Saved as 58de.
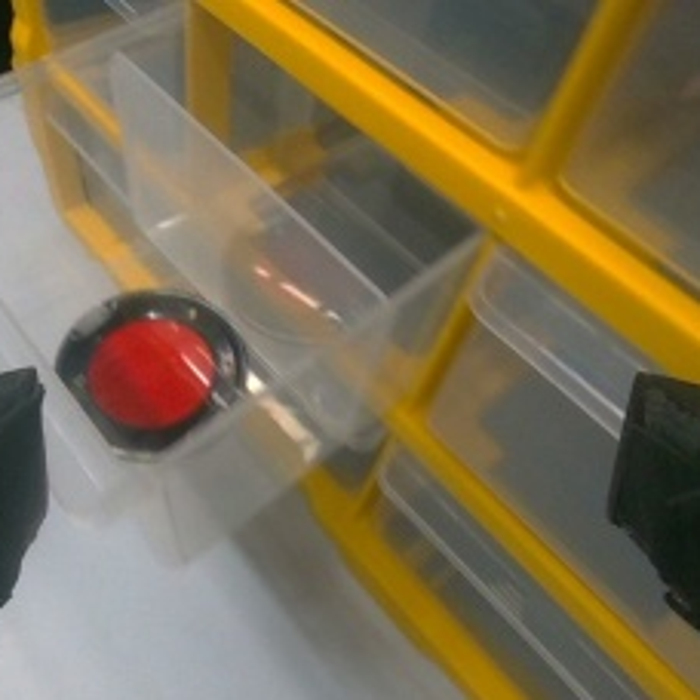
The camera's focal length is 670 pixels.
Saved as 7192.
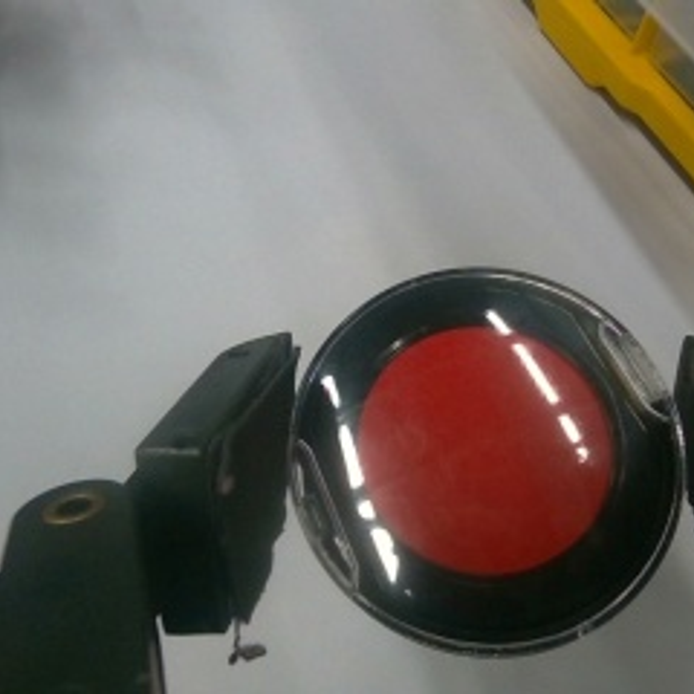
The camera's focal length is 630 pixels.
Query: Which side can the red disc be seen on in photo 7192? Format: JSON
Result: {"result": "right"}
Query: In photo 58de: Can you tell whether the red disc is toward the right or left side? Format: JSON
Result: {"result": "left"}
